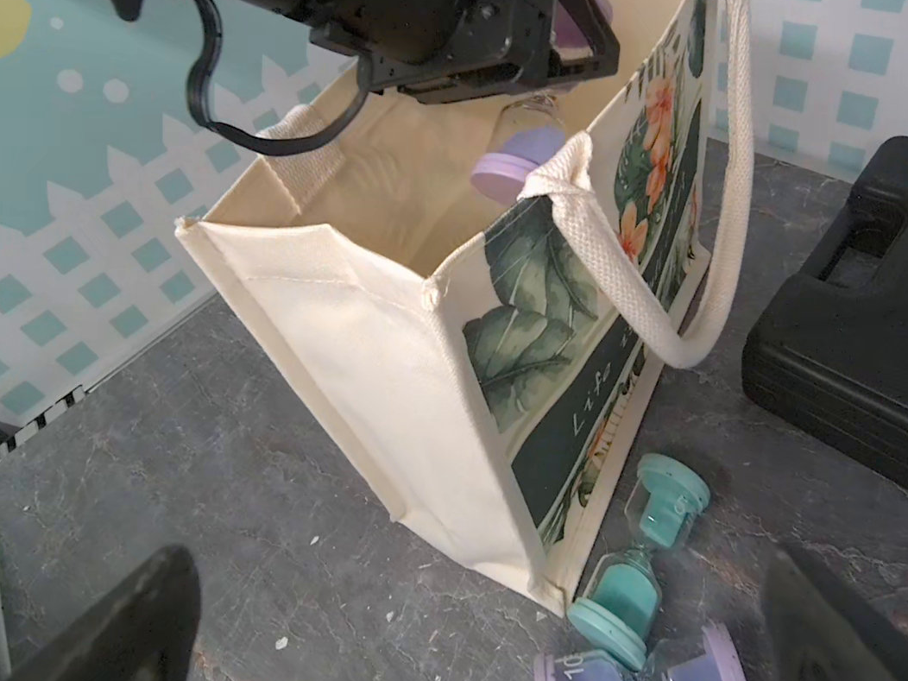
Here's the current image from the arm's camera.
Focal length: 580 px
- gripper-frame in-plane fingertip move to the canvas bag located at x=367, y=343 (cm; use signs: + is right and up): (-5, -5)
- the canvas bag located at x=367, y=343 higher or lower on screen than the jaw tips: higher
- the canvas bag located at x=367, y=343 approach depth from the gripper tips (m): 0.13
